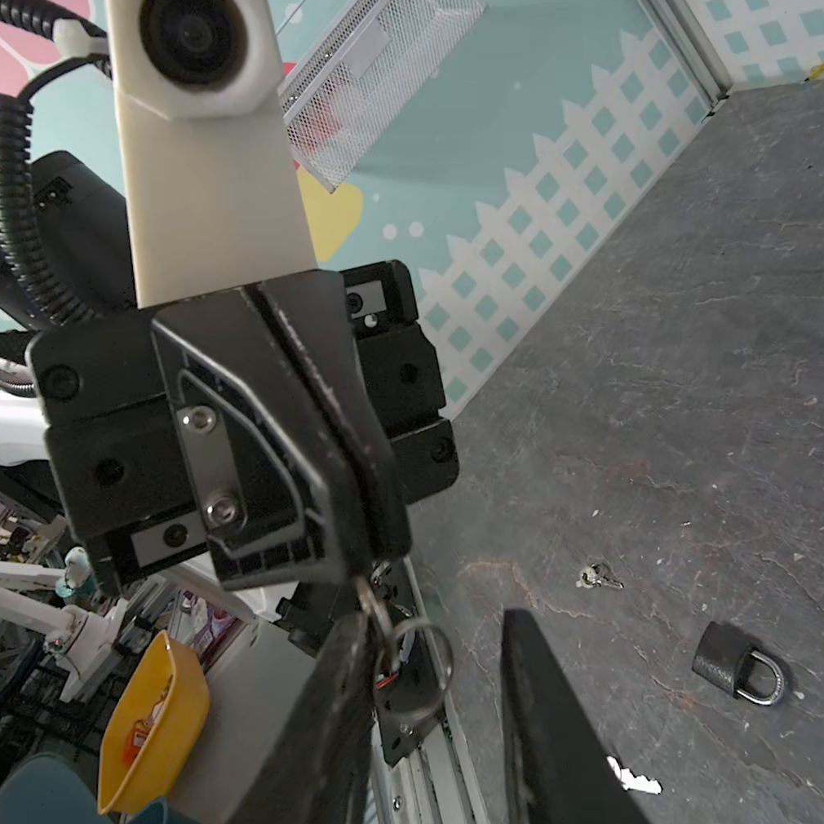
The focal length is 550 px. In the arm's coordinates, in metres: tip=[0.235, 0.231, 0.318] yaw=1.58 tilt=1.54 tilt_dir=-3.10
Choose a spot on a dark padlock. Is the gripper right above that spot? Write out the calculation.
Dark padlock: pixel (725, 660)
Spot straight below the gripper: (432, 652)
Offset right in the picture ~ -0.031 m, after correcting for the viewing angle (in raw pixels, the point is right of the landing spot)
Offset up in the picture ~ 0.142 m
Picture right, in the arm's axes = (cos(yaw), sin(yaw)) = (cos(1.58), sin(1.58)) = (-0.009, 1.000)
Picture up, in the arm's axes = (-sin(yaw), cos(yaw)) = (-1.000, -0.009)
Move = offset right * picture right + offset up * picture up = -0.031 * (-0.009, 1.000) + 0.142 * (-1.000, -0.009) = (-0.142, -0.032) m
Goal = tip + move = (0.235, 0.231) + (-0.142, -0.032) = (0.093, 0.199) m
Distance to move = sqrt((-0.142)**2 + (-0.032)**2) = 0.146 m
Lined up (within 0.02 m)? 0.146 >= 0.02, so no
